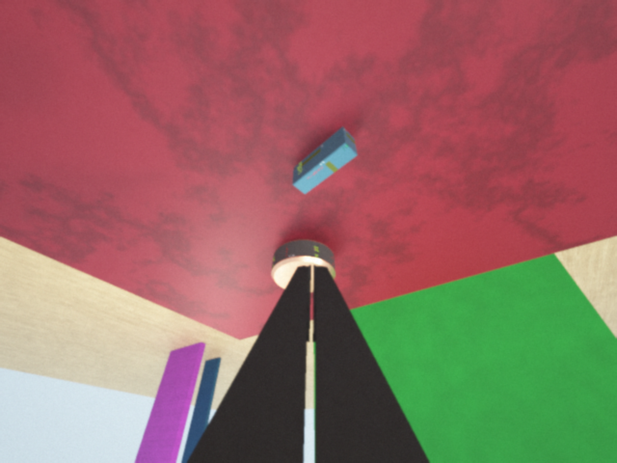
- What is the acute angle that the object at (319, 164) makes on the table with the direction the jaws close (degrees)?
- 44 degrees
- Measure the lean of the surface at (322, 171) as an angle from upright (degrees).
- 90 degrees
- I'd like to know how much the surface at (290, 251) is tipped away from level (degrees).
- 90 degrees
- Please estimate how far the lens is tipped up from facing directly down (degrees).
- 48 degrees
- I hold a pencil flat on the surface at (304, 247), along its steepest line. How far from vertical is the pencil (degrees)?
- 0 degrees
